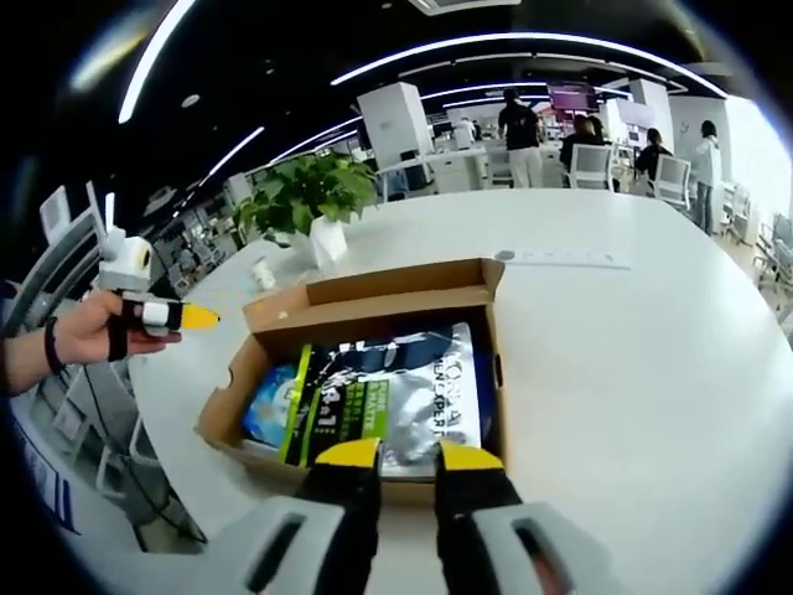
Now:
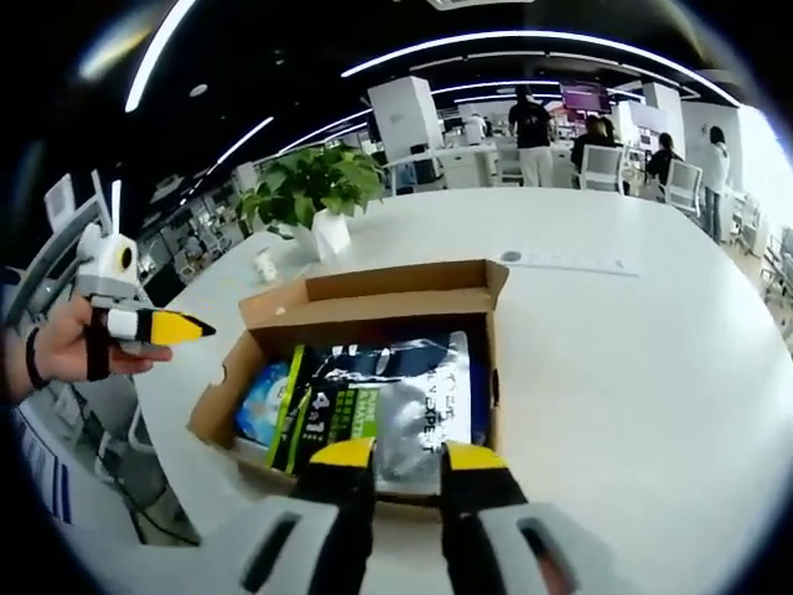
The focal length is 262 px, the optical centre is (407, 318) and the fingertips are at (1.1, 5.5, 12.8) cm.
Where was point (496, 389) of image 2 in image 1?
[499, 373]
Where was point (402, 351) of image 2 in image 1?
[407, 344]
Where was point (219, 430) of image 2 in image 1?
[227, 433]
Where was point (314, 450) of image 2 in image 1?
[320, 450]
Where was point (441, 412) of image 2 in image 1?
[449, 398]
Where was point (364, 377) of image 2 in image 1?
[373, 370]
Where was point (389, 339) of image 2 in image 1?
[394, 333]
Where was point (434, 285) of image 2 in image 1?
[433, 285]
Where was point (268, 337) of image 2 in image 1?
[272, 340]
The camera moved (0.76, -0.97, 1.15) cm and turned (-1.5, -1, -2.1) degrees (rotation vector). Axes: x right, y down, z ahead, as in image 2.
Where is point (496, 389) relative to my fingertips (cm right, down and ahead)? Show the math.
Same point in image 1: (499, 373)
Lens distortion: too large to triangulate
Depth ≈ 16.0 cm
Right of the camera ≈ 5.8 cm
Down from the camera ≈ 4.6 cm
From the fingertips = (right, down, depth) − fingertips = (5.8, 4.6, 16.0) − (1.1, 5.5, 12.8) = (4.7, -0.9, 3.2) cm
If I closed now, would that point be between the fingertips? no
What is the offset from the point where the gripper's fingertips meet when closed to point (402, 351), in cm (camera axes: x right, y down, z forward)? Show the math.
Same point in image 1: (407, 344)
Lens distortion: small
With the camera's turn undone = (407, 344) rotated by (1.5, 1, 2.1) degrees = (411, 337)
Disparity in y = 337 − 351 = -14 px
Pixels from centre = 337 − 318 = 19 px
Depth = (focal length × move down − pixels from centre × move ahead) ÷ disparity = (262 × (-0.97) − 19 × 1.15) ÷ (-14) = (-254.14 − 21.85) ÷ (-14) = -275.99 ÷ (-14) = 19.7 cm
Right of the camera = (x − centre x) × depth ÷ focal length = (402 − 407) × 19.7 ÷ 262 = -0.4 cm
Down from the camera = (y − centre y) × depth ÷ focal length = (351 − 318) × 19.7 ÷ 262 = 2.5 cm
From the fingertips = (right, down, depth) − fingertips = (-0.4, 2.5, 19.7) − (1.1, 5.5, 12.8) = (-1.5, -3.0, 6.9) cm
If I closed now, would that point be between the fingertips? no
